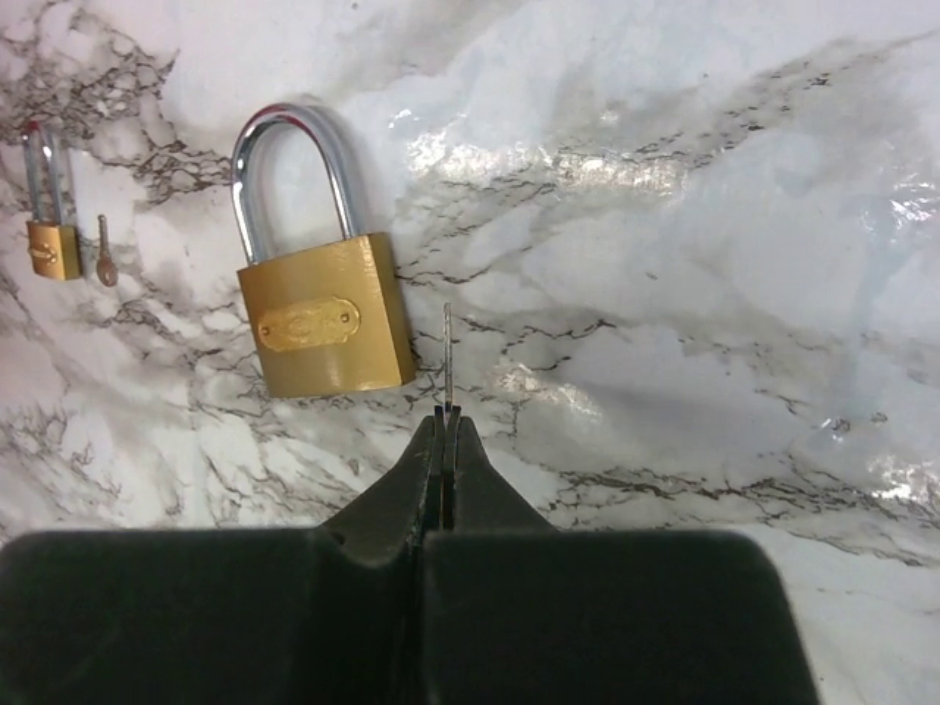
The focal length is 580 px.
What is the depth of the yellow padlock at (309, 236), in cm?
19.5
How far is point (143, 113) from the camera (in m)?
0.240
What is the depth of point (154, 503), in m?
0.308
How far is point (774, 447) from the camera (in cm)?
15.0
